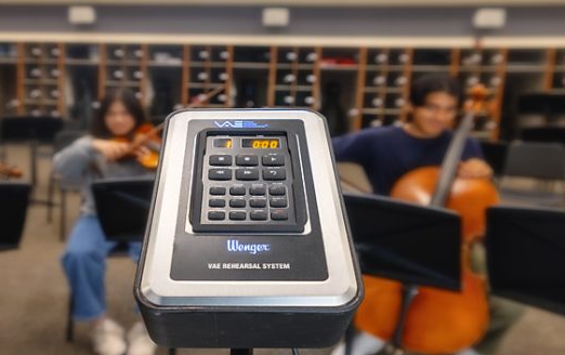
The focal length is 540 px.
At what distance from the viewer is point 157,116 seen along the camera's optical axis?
130 cm

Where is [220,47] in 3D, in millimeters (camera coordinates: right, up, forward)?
(-161, 362, 1587)

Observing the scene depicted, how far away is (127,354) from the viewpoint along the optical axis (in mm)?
2178

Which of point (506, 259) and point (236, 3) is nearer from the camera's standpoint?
point (506, 259)

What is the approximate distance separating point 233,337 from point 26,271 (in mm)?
3199

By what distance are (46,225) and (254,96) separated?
3749 millimetres

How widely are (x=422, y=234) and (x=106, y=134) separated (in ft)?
5.63

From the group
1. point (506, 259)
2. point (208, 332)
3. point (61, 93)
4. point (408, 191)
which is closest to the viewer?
point (208, 332)

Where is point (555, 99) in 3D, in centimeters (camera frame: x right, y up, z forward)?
(262, 76, 484)

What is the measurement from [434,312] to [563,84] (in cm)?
623

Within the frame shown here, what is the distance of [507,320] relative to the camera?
1.86 m

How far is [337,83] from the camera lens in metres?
2.79

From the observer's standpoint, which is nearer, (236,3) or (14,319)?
(14,319)

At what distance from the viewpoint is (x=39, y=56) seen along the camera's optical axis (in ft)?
24.3

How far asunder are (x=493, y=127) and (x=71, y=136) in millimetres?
4973

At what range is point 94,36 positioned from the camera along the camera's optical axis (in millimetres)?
6939

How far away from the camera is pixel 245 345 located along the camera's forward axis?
1.25 ft

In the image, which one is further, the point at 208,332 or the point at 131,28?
the point at 131,28

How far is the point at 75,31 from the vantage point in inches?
282

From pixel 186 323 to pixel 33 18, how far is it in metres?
7.98

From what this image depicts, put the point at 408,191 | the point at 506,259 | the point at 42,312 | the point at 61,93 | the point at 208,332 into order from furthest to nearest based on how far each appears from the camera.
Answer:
the point at 61,93, the point at 42,312, the point at 408,191, the point at 506,259, the point at 208,332

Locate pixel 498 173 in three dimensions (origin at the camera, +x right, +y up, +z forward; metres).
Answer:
(1.25, 0.02, 2.96)

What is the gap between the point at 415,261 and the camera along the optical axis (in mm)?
1240
